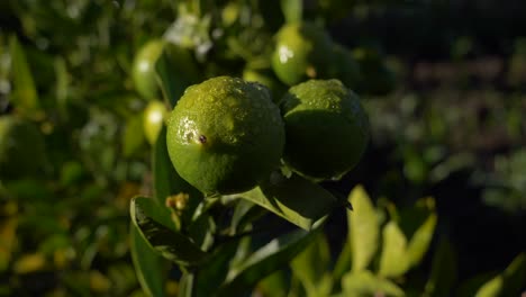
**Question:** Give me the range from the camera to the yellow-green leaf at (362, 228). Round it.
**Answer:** Roughly 64 centimetres from the viewpoint.

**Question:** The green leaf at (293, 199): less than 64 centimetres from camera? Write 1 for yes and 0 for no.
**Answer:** 1

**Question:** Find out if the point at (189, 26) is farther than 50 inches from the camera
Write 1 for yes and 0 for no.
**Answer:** 0

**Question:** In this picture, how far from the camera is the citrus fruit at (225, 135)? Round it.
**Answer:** 44 centimetres or so.

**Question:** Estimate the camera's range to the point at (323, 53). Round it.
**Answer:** It's roughly 57 centimetres from the lens.

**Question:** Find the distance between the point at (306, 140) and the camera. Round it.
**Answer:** I'd estimate 47 centimetres.

